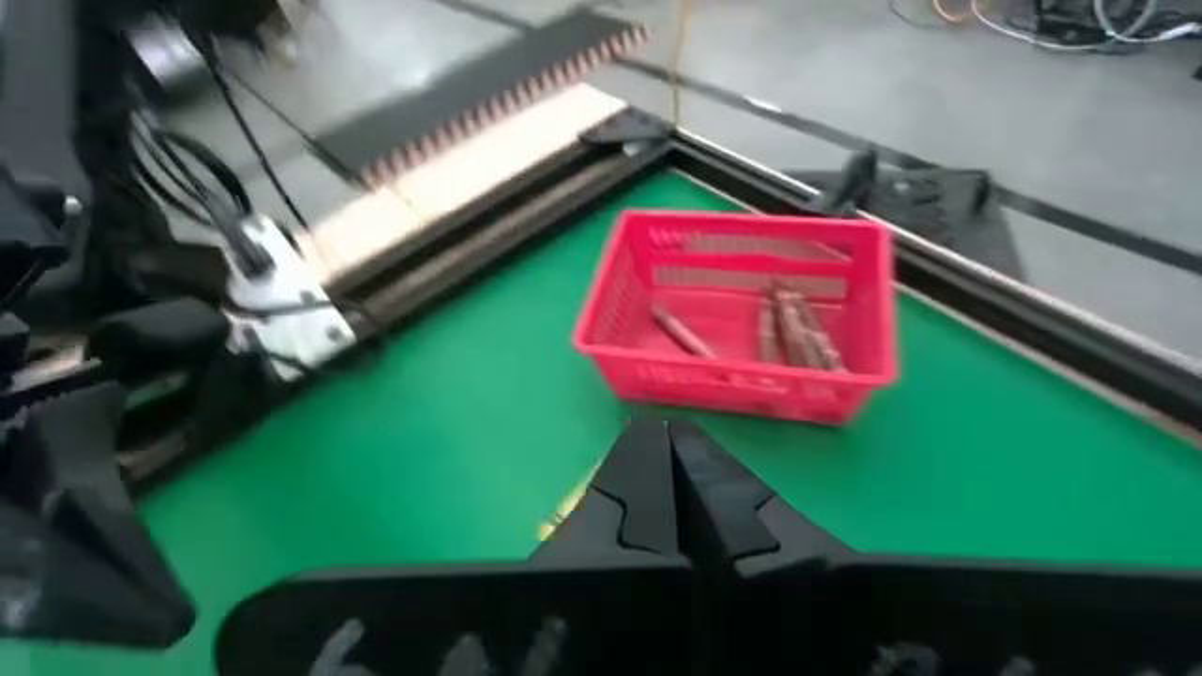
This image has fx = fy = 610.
Could you tell me whether the red basket would fit into a gap 8 centimetres wide? No
i need the depth for the red basket
Answer in cm. Roughly is fine. Say it as you would aloud. Thirty-eight centimetres
